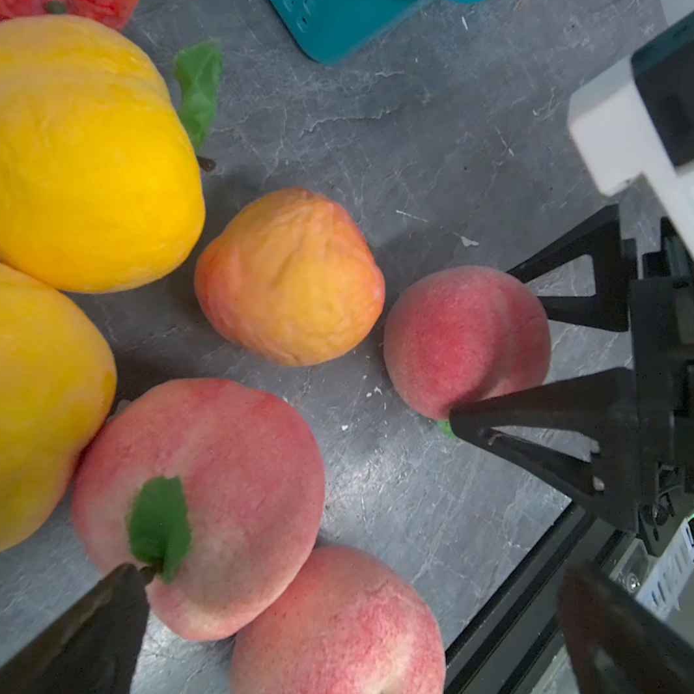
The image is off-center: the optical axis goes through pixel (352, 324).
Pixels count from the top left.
<question>Using the camera's axis convention (x forward, y right, z down), give the vector in cm that goes from the gripper's fingertips to the leaf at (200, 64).</question>
<answer>(5.6, -5.2, -13.8)</answer>
<question>What is the camera-relative position of the peach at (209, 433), in cm, with the axes x forward, y right, z down?</question>
<answer>(13.0, -4.2, 2.8)</answer>
